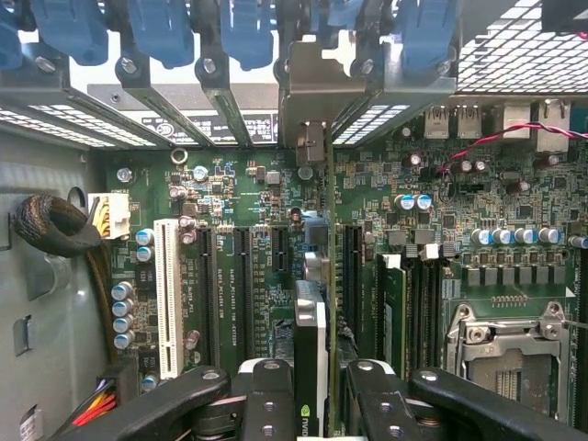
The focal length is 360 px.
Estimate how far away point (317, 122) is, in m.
0.139
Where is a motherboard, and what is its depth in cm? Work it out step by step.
Position in the image: (460, 262)
Opposite edges: (114, 243), (581, 279)
Size in the image = sqrt((581 - 114)^2 + (279 - 243)^2) = 468 px
Physical size ≈ 27.4 cm
Distance from the camera = focal length * physical size / size in the image = 360 * 27.4 / 468 = 21.1 cm
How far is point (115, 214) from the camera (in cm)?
18.3
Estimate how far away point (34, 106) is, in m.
0.105
